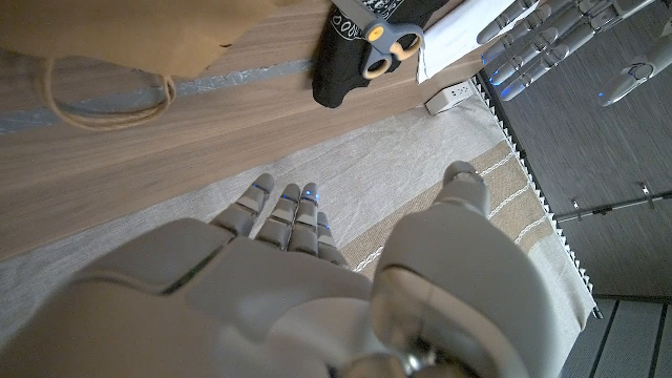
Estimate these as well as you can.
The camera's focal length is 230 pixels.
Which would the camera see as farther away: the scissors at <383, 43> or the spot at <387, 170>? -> the spot at <387, 170>
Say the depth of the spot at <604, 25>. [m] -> 0.231 m
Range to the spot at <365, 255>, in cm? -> 49.8 cm
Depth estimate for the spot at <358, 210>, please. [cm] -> 54.1 cm
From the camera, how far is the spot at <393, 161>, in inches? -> 24.6 in
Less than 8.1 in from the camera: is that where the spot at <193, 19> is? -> yes
